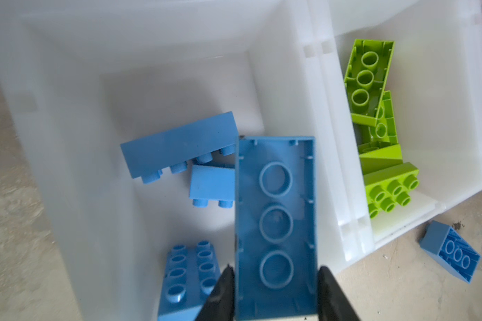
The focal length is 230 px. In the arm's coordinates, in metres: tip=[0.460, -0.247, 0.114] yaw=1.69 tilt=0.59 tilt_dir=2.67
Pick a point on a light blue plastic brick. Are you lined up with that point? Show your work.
Light blue plastic brick: at (276, 250)
Where the gripper would land: (274, 278)
Offset right in the picture ≈ -0.002 m
Offset up in the picture ≈ 0.012 m
Picture right, in the arm's axes = (cos(yaw), sin(yaw)) = (cos(1.69), sin(1.69)) = (-0.119, 0.993)
Picture up, in the arm's axes = (-sin(yaw), cos(yaw)) = (-0.993, -0.119)
Move = offset right · picture right + offset up · picture up = -0.002 · (-0.119, 0.993) + 0.012 · (-0.993, -0.119) = (-0.012, -0.003) m
New position = tip + move = (0.460, -0.247) + (-0.012, -0.003) = (0.448, -0.250) m
Length of the move = √((-0.012)² + (-0.003)²) = 0.012 m
Lined up (within 0.02 m)? 0.012 < 0.02, so yes
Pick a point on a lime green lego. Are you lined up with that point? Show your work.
Lime green lego: at (366, 73)
Where the gripper would land: (274, 278)
Offset right in the picture ≈ 0.104 m
Offset up in the picture ≈ 0.105 m
Picture right, in the arm's axes = (cos(yaw), sin(yaw)) = (cos(1.69), sin(1.69)) = (-0.119, 0.993)
Picture up, in the arm's axes = (-sin(yaw), cos(yaw)) = (-0.993, -0.119)
Move = offset right · picture right + offset up · picture up = 0.104 · (-0.119, 0.993) + 0.105 · (-0.993, -0.119) = (-0.117, 0.091) m
New position = tip + move = (0.460, -0.247) + (-0.117, 0.091) = (0.343, -0.156) m
Length of the move = √((-0.117)² + 0.091²) = 0.148 m
Lined up (within 0.02 m)? 0.148 ≥ 0.02, so no
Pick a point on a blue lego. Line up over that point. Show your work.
Blue lego: at (157, 151)
Where the gripper would land: (274, 278)
Offset right in the picture ≈ -0.048 m
Offset up in the picture ≈ 0.047 m
Picture right, in the arm's axes = (cos(yaw), sin(yaw)) = (cos(1.69), sin(1.69)) = (-0.119, 0.993)
Picture up, in the arm's axes = (-sin(yaw), cos(yaw)) = (-0.993, -0.119)
Move = offset right · picture right + offset up · picture up = -0.048 · (-0.119, 0.993) + 0.047 · (-0.993, -0.119) = (-0.041, -0.053) m
New position = tip + move = (0.460, -0.247) + (-0.041, -0.053) = (0.419, -0.300) m
Length of the move = √((-0.041)² + (-0.053)²) = 0.067 m
Lined up to begin with (within 0.02 m)? 0.067 ≥ 0.02, so no
